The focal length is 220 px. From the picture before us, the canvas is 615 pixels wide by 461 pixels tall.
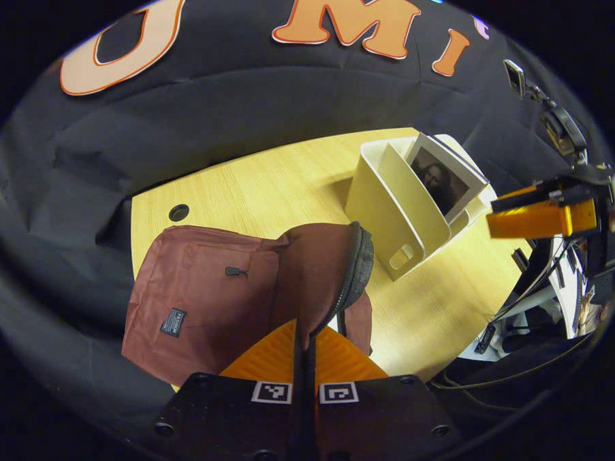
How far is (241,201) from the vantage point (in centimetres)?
24.9

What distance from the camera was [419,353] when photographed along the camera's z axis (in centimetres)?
16.8

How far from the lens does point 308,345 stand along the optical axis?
0.099 m

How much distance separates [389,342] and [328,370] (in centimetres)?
13.2

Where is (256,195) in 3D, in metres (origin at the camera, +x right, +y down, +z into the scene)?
(-0.062, -0.049, 0.255)

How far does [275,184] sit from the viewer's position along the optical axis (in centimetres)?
26.4

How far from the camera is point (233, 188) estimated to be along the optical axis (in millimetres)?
259

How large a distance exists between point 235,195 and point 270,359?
0.218 m

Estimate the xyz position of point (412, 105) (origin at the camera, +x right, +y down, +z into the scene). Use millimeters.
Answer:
(175, -235, 275)

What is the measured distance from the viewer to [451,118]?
31.8 cm

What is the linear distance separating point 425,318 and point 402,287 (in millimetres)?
48

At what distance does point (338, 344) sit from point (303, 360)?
0.89 inches

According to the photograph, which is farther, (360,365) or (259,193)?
(259,193)

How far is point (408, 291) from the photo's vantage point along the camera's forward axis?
0.665ft

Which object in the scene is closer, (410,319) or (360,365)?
(360,365)

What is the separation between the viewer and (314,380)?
0.228ft

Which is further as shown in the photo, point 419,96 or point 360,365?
point 419,96

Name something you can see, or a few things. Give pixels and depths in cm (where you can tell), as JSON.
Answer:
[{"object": "wooden table", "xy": [273, 184], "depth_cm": 26.4}, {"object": "maroon schoolbag", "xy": [200, 297]}]
